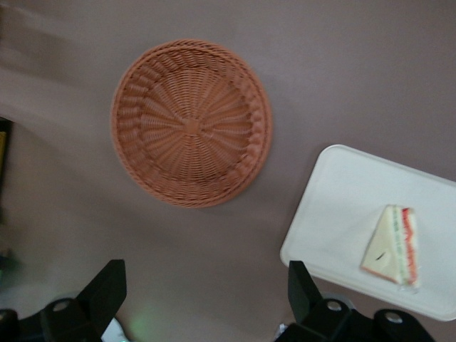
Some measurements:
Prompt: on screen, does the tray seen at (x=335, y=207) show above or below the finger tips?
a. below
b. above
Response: b

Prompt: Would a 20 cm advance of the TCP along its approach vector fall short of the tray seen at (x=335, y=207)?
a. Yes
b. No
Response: a

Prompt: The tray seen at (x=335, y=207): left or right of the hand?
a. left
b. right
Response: b

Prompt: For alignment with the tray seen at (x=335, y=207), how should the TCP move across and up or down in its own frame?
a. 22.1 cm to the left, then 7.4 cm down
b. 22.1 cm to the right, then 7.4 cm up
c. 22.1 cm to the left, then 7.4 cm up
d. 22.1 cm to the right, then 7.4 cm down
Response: d

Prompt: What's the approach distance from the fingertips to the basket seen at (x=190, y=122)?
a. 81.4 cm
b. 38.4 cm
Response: b

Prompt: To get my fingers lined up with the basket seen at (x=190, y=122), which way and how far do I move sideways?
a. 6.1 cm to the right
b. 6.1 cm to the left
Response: b

